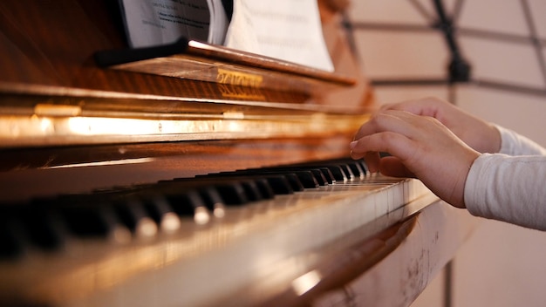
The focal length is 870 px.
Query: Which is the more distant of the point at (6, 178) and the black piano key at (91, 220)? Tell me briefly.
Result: The point at (6, 178) is further.
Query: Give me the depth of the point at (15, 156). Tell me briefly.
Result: The depth is 43.6in.
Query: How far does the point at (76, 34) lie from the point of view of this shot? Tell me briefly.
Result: 49.9in or so.
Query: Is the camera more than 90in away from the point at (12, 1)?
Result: Nope.
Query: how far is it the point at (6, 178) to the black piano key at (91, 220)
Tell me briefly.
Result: 9.7in or so.
